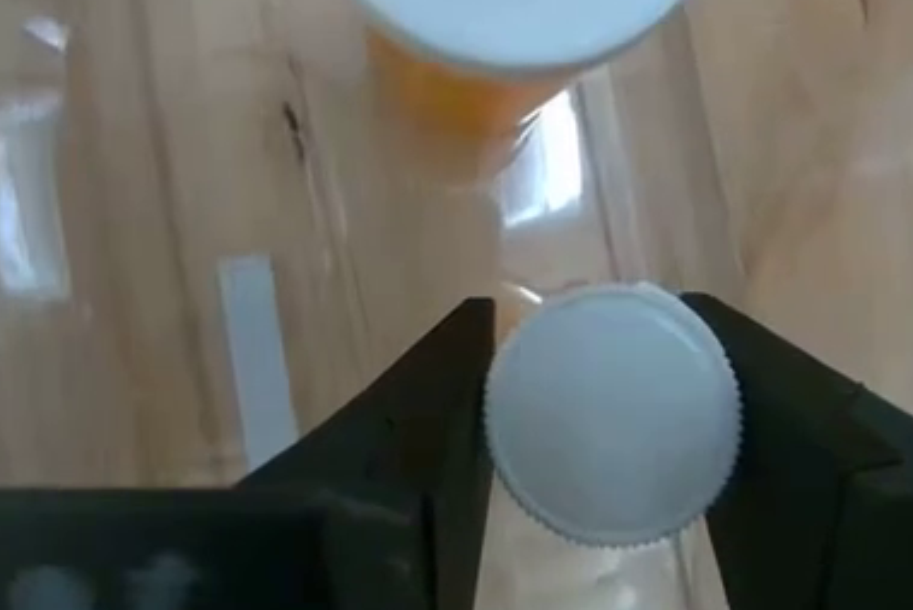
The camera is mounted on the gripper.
Is the small white-capped bottle at <608, 411>'s width under 4 centimeters? (yes/no)
yes
Tell me how far into the scene the small white-capped bottle at <608, 411> sits, measured from the camera.
I'd estimate 8.2 centimeters.
